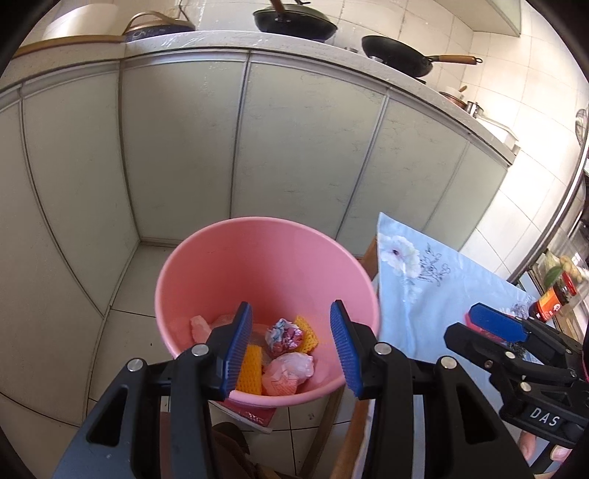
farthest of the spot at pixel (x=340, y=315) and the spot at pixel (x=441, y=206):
The spot at pixel (x=441, y=206)
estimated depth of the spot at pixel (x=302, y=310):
361 millimetres
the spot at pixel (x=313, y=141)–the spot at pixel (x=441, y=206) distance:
616 millimetres
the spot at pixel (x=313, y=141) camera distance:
598 millimetres
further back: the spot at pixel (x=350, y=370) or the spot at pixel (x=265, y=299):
The spot at pixel (x=265, y=299)
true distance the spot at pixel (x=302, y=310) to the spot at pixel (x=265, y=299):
63 millimetres
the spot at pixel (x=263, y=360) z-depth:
320 millimetres
